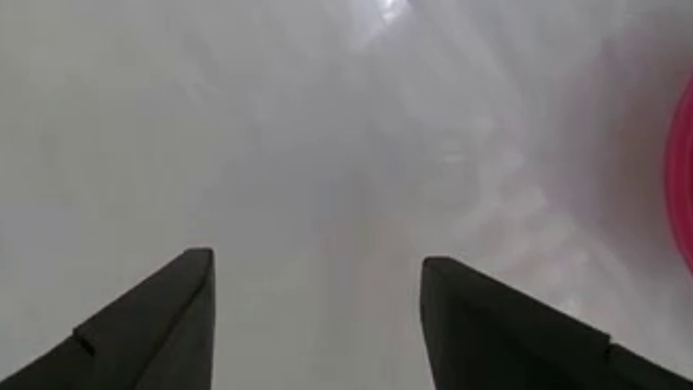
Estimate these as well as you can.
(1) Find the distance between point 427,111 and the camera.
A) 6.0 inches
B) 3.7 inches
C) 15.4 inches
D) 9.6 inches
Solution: D) 9.6 inches
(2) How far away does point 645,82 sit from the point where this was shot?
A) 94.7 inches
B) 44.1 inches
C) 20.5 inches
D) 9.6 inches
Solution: D) 9.6 inches
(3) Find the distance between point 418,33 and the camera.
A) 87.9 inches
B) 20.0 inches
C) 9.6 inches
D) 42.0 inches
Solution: C) 9.6 inches
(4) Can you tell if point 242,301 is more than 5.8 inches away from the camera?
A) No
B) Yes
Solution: B) Yes
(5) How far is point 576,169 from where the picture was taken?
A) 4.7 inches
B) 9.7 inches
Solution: B) 9.7 inches
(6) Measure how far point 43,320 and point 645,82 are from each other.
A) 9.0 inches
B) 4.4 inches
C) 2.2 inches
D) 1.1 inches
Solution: A) 9.0 inches
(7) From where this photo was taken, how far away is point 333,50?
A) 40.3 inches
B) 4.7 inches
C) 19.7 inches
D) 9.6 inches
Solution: D) 9.6 inches
